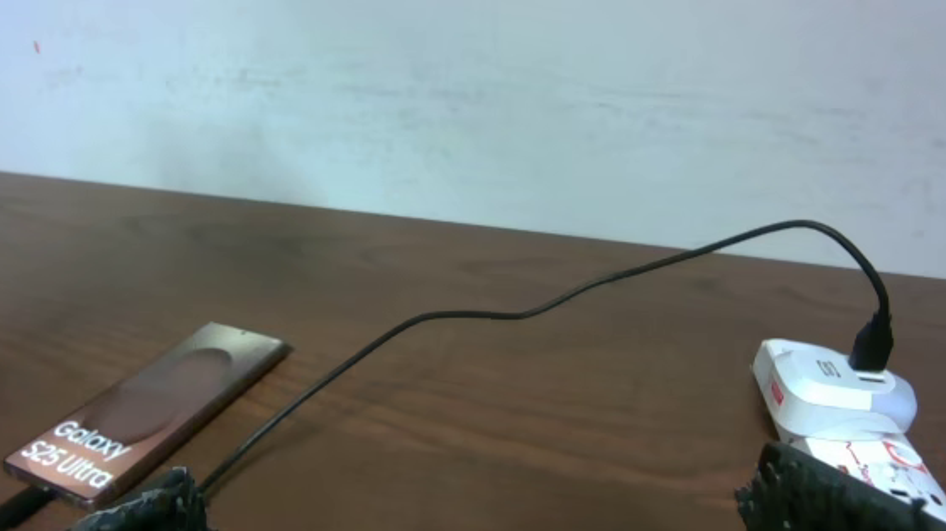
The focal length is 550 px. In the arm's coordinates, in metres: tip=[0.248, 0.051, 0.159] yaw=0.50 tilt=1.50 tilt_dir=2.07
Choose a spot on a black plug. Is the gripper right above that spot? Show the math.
Black plug: at (872, 349)
Where the gripper would land: below the image
Gap right in the image ≈ 0.233 m
Gap up in the image ≈ 0.192 m
Image right, in the arm's axes = (cos(yaw), sin(yaw)) = (cos(0.50), sin(0.50)) = (0.878, 0.479)
Image up, in the arm's axes = (-sin(yaw), cos(yaw)) = (-0.479, 0.878)
Move = gap right × image right + gap up × image up = 0.233 × (0.878, 0.479) + 0.192 × (-0.479, 0.878) = (0.113, 0.280) m
New position = tip + move = (0.248, 0.051) + (0.113, 0.280) = (0.361, 0.331) m
Length of the move = √(0.113² + 0.280²) = 0.302 m
Lined up (within 0.02 m)? 0.302 ≥ 0.02, so no
